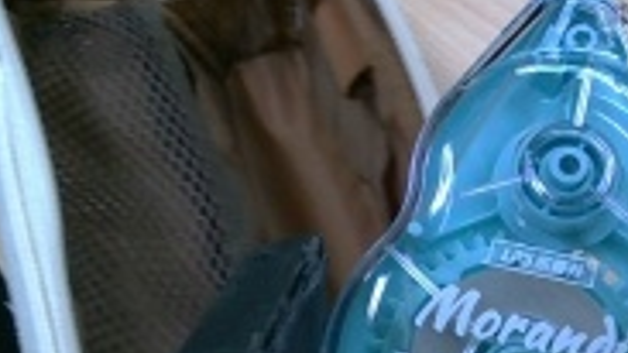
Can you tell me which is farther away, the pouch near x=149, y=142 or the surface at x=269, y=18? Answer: The surface at x=269, y=18.
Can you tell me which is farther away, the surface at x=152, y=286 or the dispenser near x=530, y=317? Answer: The surface at x=152, y=286.
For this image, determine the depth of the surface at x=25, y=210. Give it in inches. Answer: 7.7 inches.
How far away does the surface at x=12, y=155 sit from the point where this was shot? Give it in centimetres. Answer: 20.6 centimetres.
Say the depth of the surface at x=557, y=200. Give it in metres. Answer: 0.082 metres.
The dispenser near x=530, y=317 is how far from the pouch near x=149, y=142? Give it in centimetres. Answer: 17.1 centimetres.
